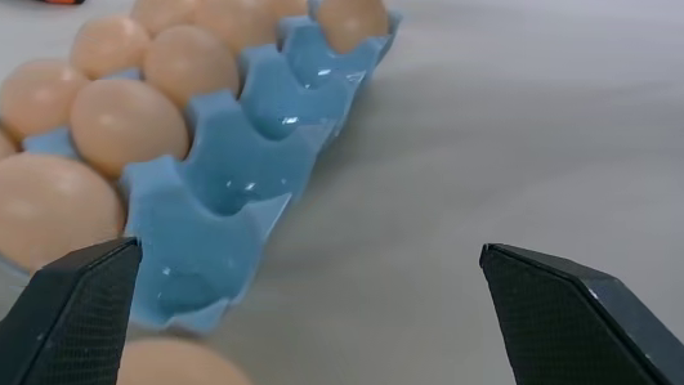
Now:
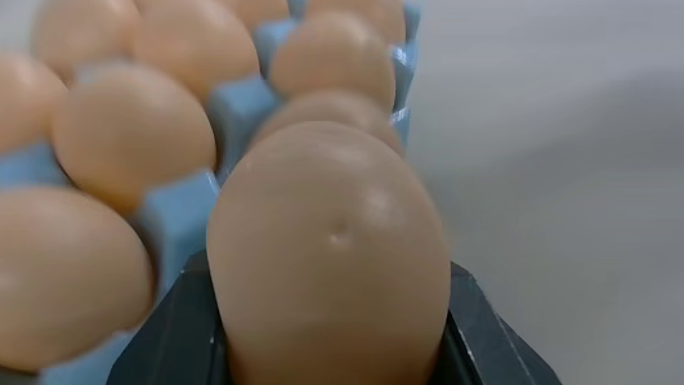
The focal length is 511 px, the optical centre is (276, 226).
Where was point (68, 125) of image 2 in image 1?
[173, 58]
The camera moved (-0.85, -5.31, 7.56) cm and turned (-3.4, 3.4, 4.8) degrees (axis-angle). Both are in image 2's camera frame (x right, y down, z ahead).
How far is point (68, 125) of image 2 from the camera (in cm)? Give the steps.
Same point in image 1: (173, 58)
Lens distortion: small
With the camera's turn undone = (173, 58) rotated by (3.4, -3.4, -4.8) degrees = (123, 32)
Parallax in y = 32 - 125 = -93 px
Pixels from centre = 32 - 226 = -194 px
Depth = (focal length * move down - pixels from centre * move ahead) / parallax = (511 * (-5.31) - (-194) * 7.56) / (-93) = (-2713.41 - (-1466.64)) / (-93) = -1246.77 / (-93) = 13.4 cm
